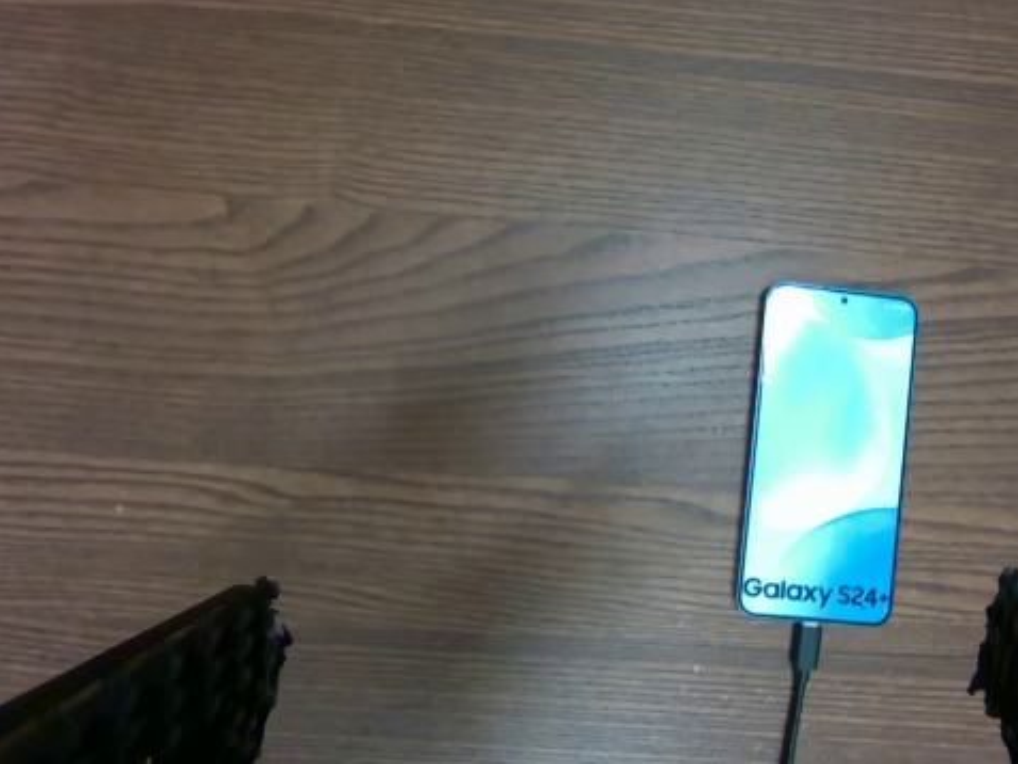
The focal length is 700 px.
The true width of the phone at (837, 333) is 7.4 centimetres.
The longest visible dimension of the phone at (837, 333) is 15.6 centimetres.
